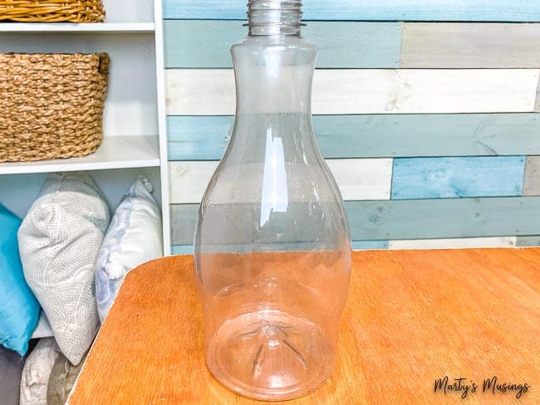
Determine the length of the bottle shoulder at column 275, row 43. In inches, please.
approximately 2.4 in
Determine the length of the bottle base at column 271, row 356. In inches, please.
approximately 3.7 in
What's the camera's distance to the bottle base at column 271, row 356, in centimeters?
approximately 63.7 cm
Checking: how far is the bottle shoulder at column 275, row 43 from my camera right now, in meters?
approximately 0.622 m
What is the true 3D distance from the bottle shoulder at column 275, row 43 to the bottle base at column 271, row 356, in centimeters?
approximately 22.8 cm
